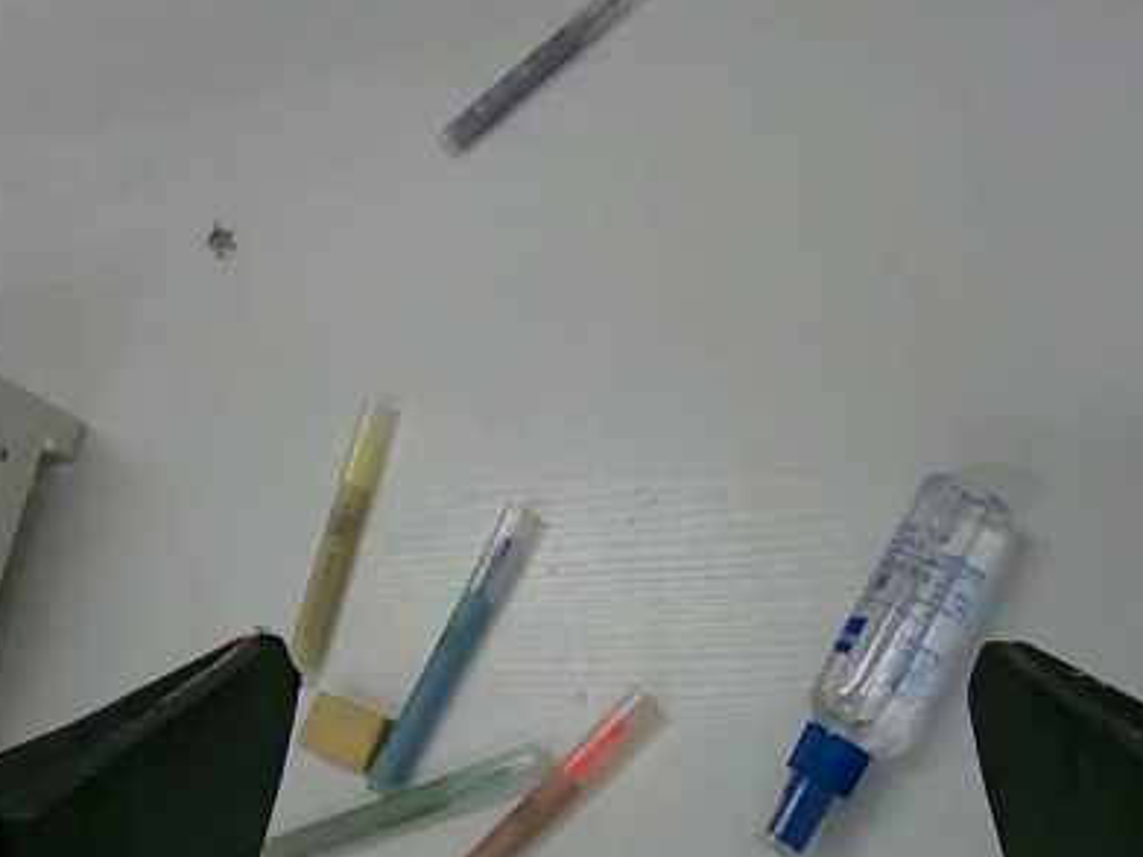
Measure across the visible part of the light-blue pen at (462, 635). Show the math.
Real size ~ 11.8 cm
Edge pixels: (381, 792), (528, 509)
Size in pixels = sqrt((528 - 381)**2 + (792 - 509)**2) = 319 px
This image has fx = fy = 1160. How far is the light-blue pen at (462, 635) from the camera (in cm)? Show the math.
Distance = focal length * real size / size in pixels = 1160 * 11.8 / 319 = 42.9 cm
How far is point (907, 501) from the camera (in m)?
0.398
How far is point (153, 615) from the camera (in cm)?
49.0
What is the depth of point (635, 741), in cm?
40.0
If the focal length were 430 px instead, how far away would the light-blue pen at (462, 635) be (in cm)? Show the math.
Distance = focal length * real size / size in pixels = 430 * 11.8 / 319 = 15.9 cm
